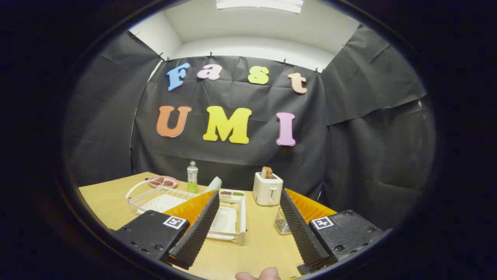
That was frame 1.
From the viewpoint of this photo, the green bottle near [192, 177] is 0.599m away.
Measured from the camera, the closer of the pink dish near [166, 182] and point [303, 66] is the pink dish near [166, 182].
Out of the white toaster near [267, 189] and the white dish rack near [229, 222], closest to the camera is the white dish rack.
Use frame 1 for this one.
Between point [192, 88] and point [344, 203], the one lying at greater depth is point [192, 88].
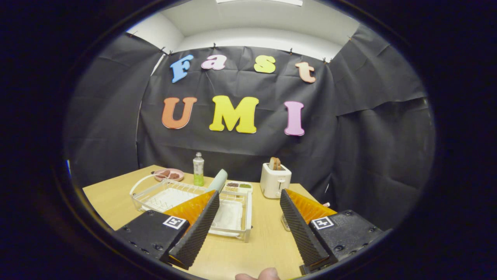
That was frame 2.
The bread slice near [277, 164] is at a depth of 0.612m.
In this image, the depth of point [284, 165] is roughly 0.879m.
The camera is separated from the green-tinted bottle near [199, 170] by 0.611m.
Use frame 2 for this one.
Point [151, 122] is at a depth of 0.760m.
